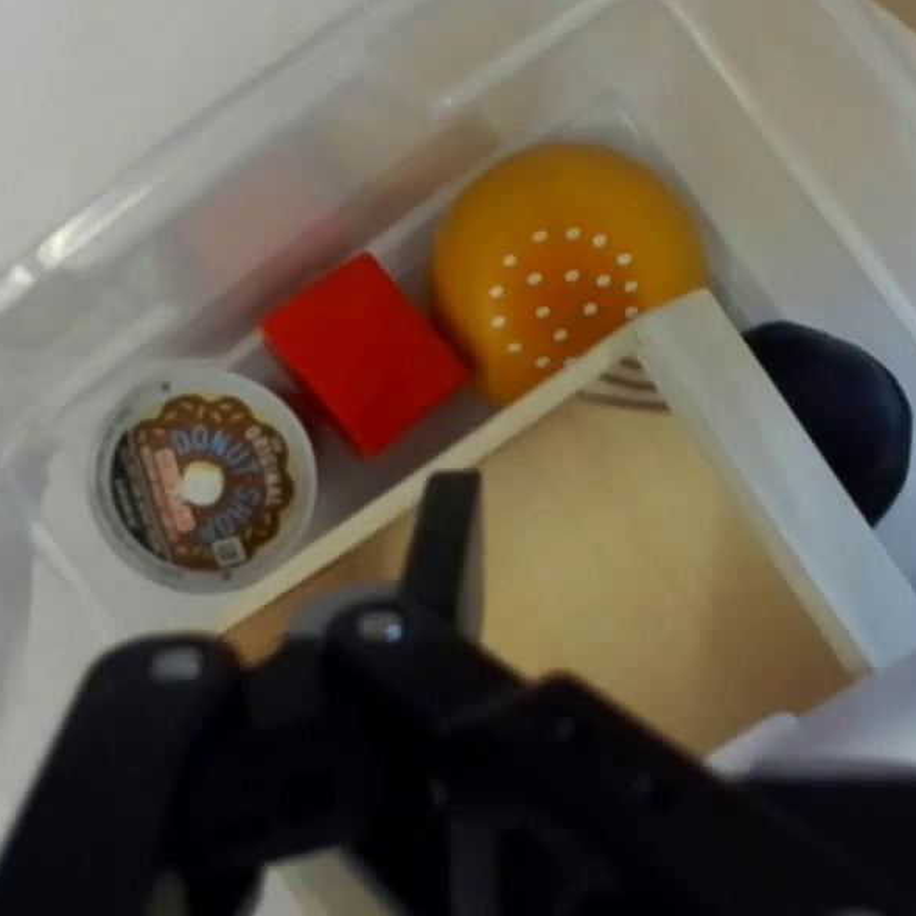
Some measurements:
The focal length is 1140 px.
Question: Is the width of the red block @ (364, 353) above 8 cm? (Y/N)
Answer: N

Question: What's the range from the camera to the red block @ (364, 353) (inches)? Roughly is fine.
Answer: 10 in

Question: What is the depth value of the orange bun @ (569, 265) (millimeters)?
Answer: 269 mm

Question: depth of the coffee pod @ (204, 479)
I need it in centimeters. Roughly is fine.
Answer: 24 cm

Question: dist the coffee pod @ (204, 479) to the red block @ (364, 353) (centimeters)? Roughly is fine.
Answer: 4 cm

